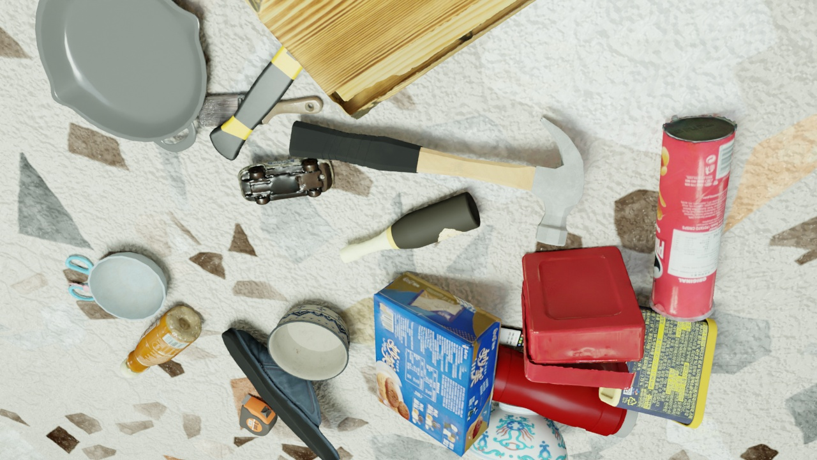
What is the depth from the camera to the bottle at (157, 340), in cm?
88.7
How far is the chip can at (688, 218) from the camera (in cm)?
65.6
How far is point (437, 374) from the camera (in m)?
0.75
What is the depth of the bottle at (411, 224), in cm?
72.6
